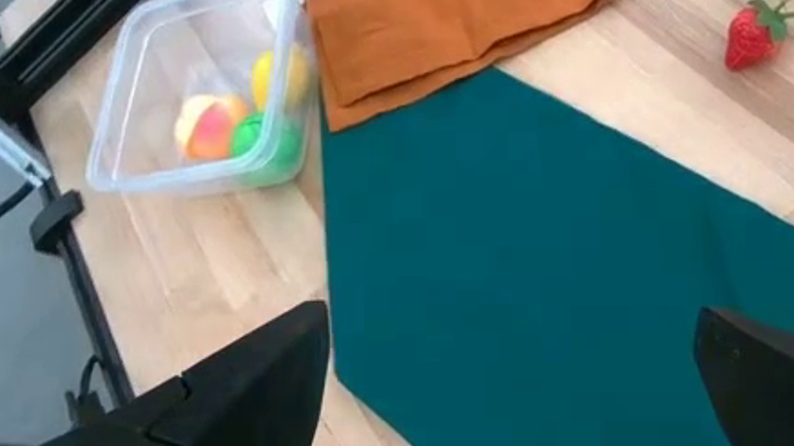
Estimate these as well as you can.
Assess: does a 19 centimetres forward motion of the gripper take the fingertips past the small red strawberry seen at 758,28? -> nope
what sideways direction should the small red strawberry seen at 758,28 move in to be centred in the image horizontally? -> left
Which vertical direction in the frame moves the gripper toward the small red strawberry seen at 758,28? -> up
